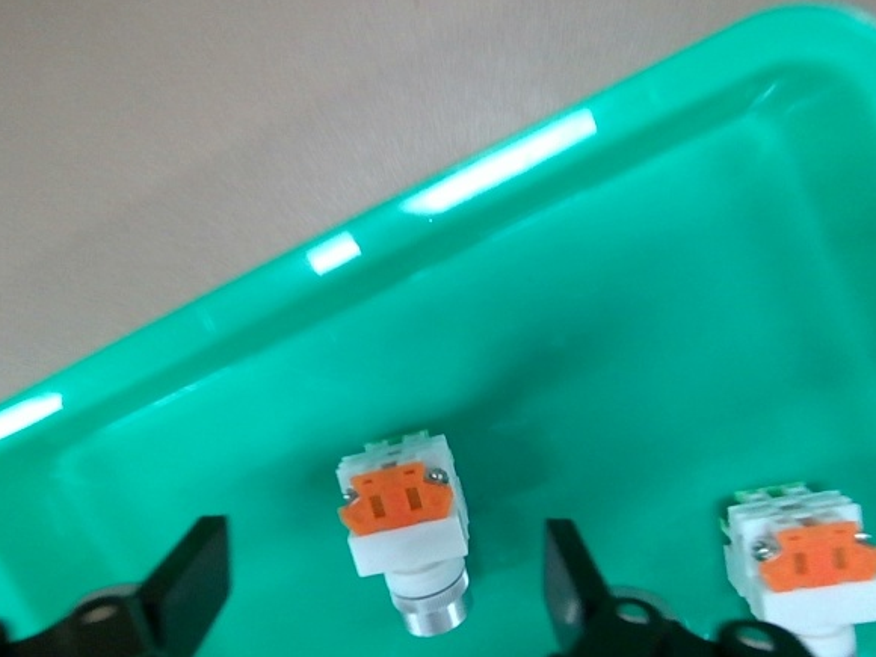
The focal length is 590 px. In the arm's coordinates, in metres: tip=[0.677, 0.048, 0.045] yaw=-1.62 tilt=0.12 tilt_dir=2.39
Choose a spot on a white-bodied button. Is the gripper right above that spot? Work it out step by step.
White-bodied button: pixel (405, 527)
Going straight down, the gripper lands at: (396, 500)
Offset right in the image ≈ 0.002 m
Offset up in the image ≈ -0.009 m
Image right, in the arm's axes = (cos(yaw), sin(yaw)) = (cos(-1.62), sin(-1.62)) = (-0.049, -0.999)
Image up, in the arm's axes = (-sin(yaw), cos(yaw)) = (0.999, -0.049)
Move = offset right * image right + offset up * image up = 0.002 * (-0.049, -0.999) + (-0.009) * (0.999, -0.049) = (-0.009, -0.002) m
Goal = tip + move = (0.677, 0.048) + (-0.009, -0.002) = (0.668, 0.046) m
Length of the move = sqrt((-0.009)^2 + (-0.002)^2) = 0.009 m
Lined up (within 0.02 m)? 0.009 < 0.02, so yes
